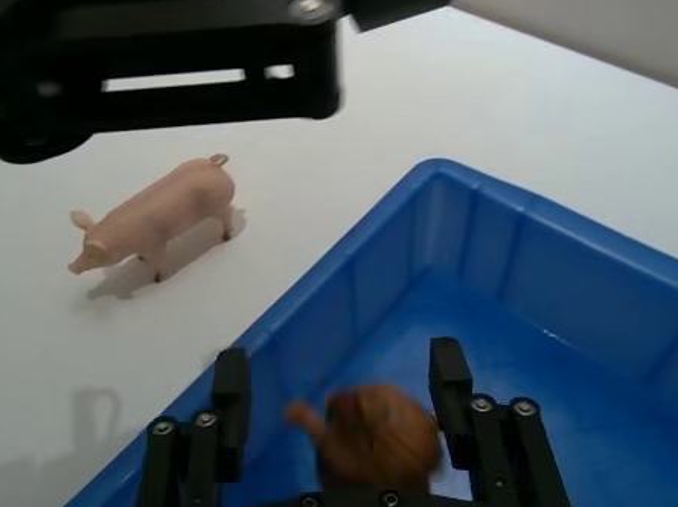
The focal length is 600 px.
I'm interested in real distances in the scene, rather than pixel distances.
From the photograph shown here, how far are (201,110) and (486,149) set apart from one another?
1.069ft

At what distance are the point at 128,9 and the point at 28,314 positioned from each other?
284 millimetres

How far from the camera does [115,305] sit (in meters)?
0.32

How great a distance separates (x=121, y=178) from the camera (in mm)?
380

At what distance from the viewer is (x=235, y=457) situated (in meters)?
0.14

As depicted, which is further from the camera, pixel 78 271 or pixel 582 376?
pixel 78 271

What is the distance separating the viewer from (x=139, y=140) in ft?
1.32

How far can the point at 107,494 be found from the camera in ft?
0.62

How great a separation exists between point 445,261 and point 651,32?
9.93 inches

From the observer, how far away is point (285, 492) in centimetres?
25.4

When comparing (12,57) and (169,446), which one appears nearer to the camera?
(12,57)

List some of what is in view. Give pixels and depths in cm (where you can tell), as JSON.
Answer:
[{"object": "blue box", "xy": [567, 291], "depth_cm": 26.7}, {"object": "shaggy reddish-brown doll", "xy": [372, 436]}, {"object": "peach-pink pig doll", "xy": [157, 223], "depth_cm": 30.1}]

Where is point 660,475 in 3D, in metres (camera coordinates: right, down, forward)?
(0.132, 0.091, 0.255)

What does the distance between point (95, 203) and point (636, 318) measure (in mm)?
302

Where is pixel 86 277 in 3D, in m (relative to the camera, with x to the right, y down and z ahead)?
(-0.140, 0.013, 0.329)

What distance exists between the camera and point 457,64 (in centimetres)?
44.3

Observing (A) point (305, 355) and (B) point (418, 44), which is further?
(B) point (418, 44)

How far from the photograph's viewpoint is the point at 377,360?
0.29 metres
